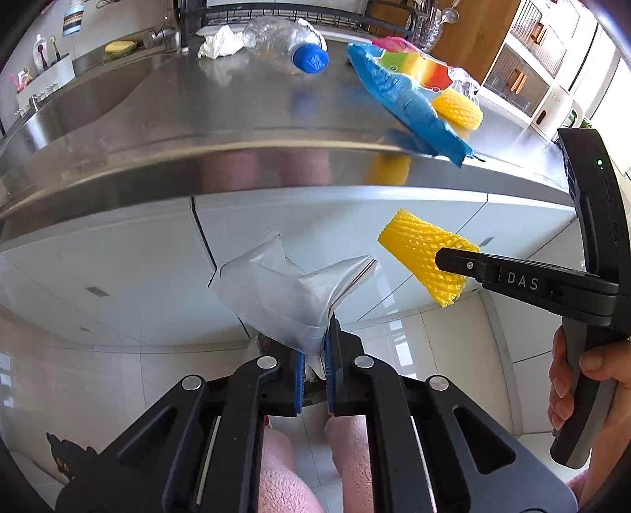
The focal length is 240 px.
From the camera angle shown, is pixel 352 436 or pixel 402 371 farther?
pixel 402 371

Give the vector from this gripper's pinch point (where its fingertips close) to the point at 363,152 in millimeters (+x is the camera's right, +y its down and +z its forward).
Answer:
(32, -103, 21)

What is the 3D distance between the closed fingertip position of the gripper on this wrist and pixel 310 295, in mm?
38

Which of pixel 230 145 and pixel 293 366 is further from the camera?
pixel 230 145

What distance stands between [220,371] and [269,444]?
36.5cm

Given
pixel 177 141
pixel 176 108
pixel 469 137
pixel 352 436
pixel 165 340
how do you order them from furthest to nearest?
pixel 165 340, pixel 352 436, pixel 469 137, pixel 176 108, pixel 177 141

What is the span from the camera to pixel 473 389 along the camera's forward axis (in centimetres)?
81.7

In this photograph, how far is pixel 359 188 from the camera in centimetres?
21.0

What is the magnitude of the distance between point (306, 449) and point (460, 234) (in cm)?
80.5

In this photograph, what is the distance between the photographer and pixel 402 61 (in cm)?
18.9

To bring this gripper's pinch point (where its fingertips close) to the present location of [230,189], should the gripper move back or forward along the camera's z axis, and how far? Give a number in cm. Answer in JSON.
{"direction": "forward", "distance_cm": 2.3}

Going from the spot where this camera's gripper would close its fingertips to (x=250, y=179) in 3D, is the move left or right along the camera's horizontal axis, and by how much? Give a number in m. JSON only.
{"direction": "left", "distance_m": 0.043}

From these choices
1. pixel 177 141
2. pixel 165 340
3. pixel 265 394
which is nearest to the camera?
pixel 265 394

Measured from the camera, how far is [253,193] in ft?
0.616

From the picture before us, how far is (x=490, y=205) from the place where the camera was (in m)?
0.286

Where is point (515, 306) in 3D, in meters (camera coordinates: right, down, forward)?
(0.936, 0.238, 0.837)

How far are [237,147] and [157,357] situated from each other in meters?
0.885

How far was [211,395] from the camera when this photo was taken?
0.209 feet

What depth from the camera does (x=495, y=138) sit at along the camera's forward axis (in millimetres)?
245

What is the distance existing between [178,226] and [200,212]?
3.1 centimetres

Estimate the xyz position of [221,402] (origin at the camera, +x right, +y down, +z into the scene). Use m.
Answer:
(-0.030, 0.046, 0.062)

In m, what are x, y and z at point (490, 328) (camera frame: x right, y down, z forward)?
(0.903, 0.383, 0.984)

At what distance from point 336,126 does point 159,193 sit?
0.132m

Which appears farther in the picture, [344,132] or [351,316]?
[351,316]

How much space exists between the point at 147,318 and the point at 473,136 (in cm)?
62.9

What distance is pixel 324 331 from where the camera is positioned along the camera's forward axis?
0.095m

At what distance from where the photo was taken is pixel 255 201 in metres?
0.198
